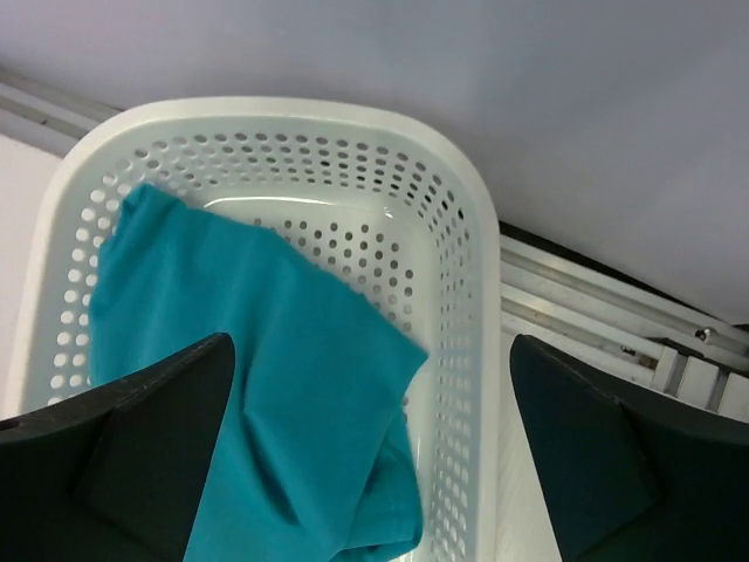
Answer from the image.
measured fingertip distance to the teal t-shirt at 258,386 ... 6 in
